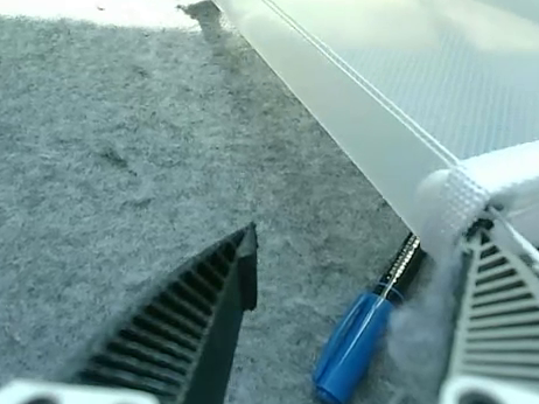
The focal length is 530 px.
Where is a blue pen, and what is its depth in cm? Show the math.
Location: (354, 347)
Endpoints: (351, 309), (385, 326)
Span in the image = sqrt((385 - 351)^2 + (326 - 309)^2) = 38 px
True span: about 1.4 cm
Distance from the camera = focal length * true span / span in the image = 530 * 1.4 / 38 = 19.5 cm
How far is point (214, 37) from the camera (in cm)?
27.6
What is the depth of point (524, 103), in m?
0.173
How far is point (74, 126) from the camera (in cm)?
24.5
